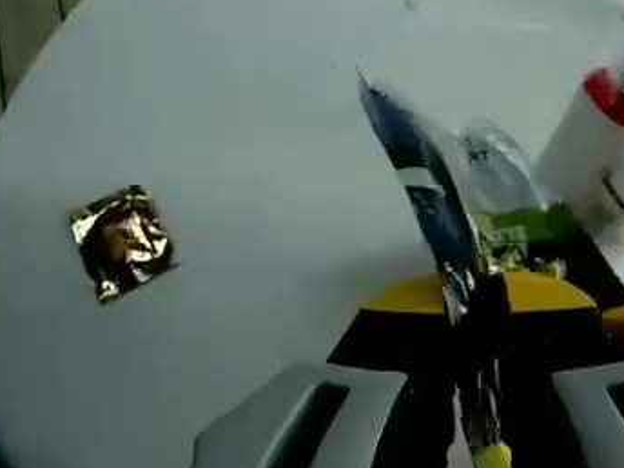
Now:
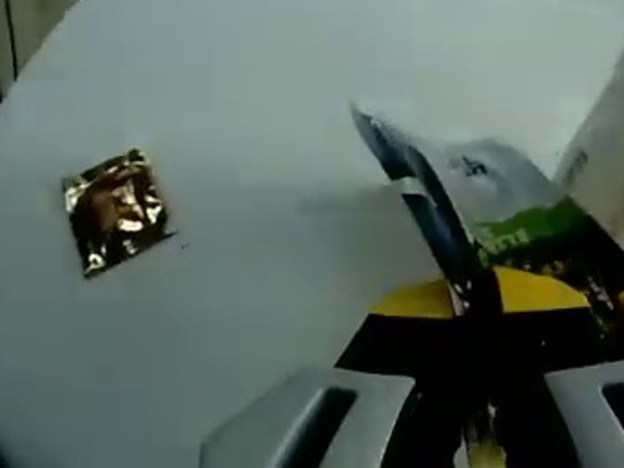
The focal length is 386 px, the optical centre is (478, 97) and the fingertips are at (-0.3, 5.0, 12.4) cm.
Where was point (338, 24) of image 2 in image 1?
[315, 60]
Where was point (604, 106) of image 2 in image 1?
[553, 149]
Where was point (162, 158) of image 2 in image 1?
[161, 193]
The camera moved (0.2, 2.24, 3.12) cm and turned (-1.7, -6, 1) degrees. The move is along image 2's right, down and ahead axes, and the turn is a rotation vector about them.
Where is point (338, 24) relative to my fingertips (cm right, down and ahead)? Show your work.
Match in image 1: (315, 60)
Lens distortion: too large to triangulate
Depth by eye ≈ 31.0 cm
Right of the camera ≈ -12.0 cm
Down from the camera ≈ -6.3 cm
Offset = (right, down, depth) - fingertips = (-12.0, -6.3, 31.0) - (-0.3, 5.0, 12.4) = (-11.7, -11.3, 18.6) cm
Between the fingers? no
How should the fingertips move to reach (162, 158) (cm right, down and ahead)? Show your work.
Match in image 1: (161, 193)
Lens distortion: too large to triangulate
Depth by eye ≈ 15.6 cm
Right of the camera ≈ -17.3 cm
Down from the camera ≈ 3.3 cm
Offset = (right, down, depth) - fingertips = (-17.3, 3.3, 15.6) - (-0.3, 5.0, 12.4) = (-17.0, -1.7, 3.2) cm
Between the fingers? no
